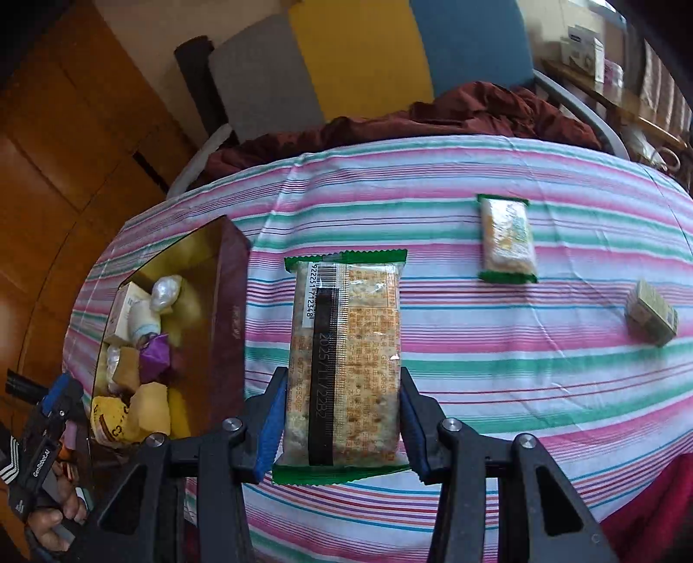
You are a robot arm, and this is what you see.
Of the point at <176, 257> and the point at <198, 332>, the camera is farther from the point at <176, 257>.
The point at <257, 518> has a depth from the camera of 16.6 centimetres.
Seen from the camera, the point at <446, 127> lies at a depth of 33.8 centimetres.
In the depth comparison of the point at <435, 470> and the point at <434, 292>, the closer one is the point at <435, 470>.
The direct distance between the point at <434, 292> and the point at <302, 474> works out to 18.3 centimetres.
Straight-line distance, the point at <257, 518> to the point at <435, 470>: 20.1 centimetres.
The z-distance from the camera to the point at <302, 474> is 9.3 centimetres.
